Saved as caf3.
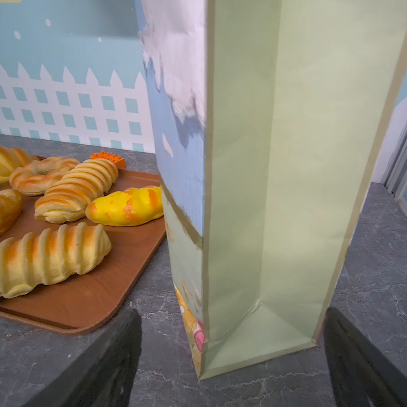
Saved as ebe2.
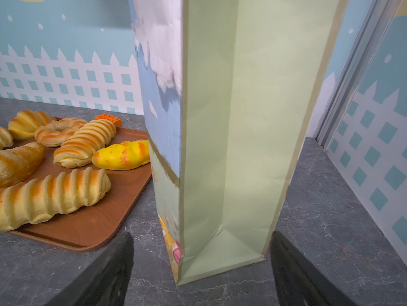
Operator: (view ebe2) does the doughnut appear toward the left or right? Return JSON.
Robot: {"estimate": "left"}
